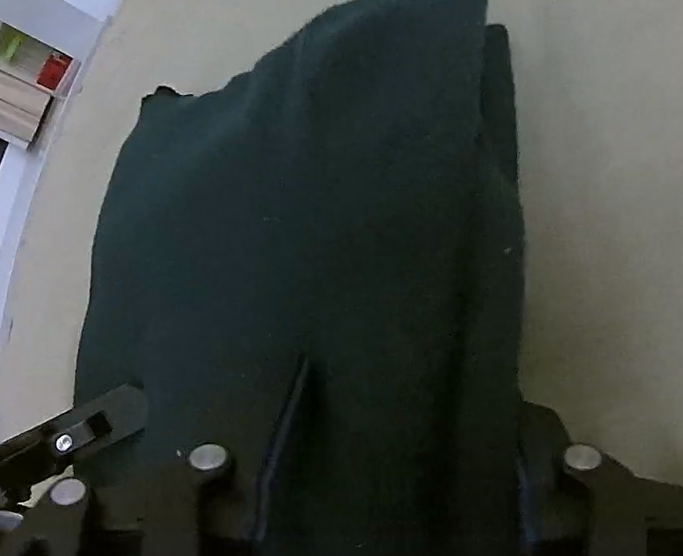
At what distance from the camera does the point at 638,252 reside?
0.11 meters

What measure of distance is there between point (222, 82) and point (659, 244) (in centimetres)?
31.0

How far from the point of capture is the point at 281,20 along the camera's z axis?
295 millimetres

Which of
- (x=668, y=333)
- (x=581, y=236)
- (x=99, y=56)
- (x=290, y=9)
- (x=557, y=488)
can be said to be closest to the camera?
(x=557, y=488)

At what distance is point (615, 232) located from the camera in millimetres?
113

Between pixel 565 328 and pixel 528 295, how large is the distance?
0.59 inches

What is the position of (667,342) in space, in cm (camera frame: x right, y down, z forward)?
(7.6, 1.7, 9.7)

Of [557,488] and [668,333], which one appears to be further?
[668,333]

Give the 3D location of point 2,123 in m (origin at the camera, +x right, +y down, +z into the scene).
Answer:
(-1.702, -0.701, 1.903)

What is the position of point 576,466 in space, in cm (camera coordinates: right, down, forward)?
(3.8, 3.2, 7.0)

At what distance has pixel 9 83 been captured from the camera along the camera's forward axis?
73.24 inches

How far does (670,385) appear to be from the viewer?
0.09 metres

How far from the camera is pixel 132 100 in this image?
0.53 meters

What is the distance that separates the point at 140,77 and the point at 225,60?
0.26 metres

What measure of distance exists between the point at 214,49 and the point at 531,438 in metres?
0.39

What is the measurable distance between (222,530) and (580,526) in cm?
5.4

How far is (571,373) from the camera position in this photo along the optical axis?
11.2 centimetres

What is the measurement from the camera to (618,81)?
4.71 inches

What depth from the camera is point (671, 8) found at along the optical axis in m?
0.11

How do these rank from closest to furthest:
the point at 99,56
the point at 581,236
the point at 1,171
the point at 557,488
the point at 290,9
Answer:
1. the point at 557,488
2. the point at 581,236
3. the point at 290,9
4. the point at 99,56
5. the point at 1,171

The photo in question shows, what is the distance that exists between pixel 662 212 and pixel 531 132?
51mm

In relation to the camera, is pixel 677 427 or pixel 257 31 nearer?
pixel 677 427
